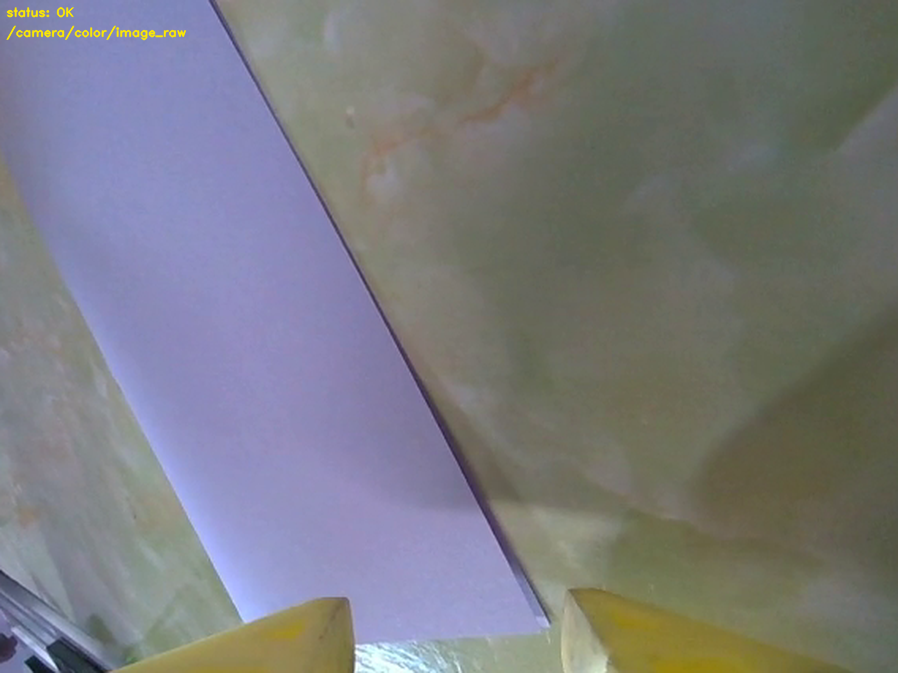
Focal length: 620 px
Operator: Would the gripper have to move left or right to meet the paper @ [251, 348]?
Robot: Left
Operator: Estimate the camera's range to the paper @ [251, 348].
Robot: 126 mm
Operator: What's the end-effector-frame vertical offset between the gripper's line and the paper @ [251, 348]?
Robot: Up 25 mm
